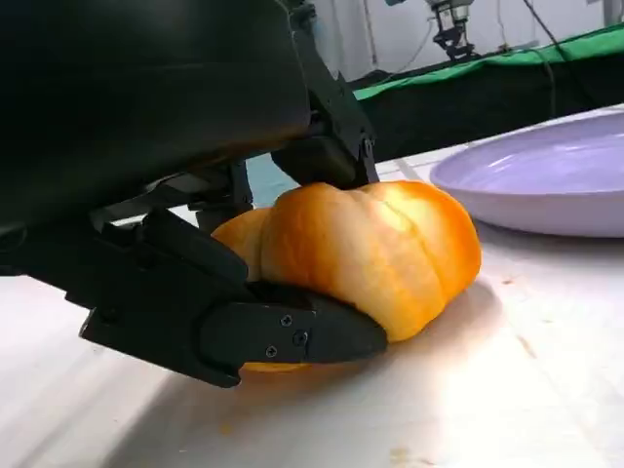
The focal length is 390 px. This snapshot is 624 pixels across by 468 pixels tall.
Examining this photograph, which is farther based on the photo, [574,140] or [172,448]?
[574,140]

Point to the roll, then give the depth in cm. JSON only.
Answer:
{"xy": [370, 249], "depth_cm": 10.7}

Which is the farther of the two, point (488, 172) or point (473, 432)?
point (488, 172)

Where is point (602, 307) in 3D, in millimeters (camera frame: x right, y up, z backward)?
(87, -22, -116)

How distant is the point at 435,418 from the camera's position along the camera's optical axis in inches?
3.66

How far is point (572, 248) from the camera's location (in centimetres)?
15.5

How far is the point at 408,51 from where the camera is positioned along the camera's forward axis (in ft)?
5.28

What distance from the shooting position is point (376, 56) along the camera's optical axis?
5.400 ft

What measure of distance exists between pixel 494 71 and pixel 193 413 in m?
0.84

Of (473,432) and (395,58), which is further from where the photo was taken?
(395,58)

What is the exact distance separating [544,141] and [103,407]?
1.037 feet

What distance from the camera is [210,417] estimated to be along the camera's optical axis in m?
0.11

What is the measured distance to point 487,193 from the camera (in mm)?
167

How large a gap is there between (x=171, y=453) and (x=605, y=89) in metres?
0.92

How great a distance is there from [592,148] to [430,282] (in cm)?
23.8

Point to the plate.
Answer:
[545,185]

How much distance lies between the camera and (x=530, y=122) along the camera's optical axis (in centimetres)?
75.9

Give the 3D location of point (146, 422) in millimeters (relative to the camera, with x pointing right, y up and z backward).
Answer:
(-53, -58, -118)

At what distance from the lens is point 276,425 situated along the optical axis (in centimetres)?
10.4
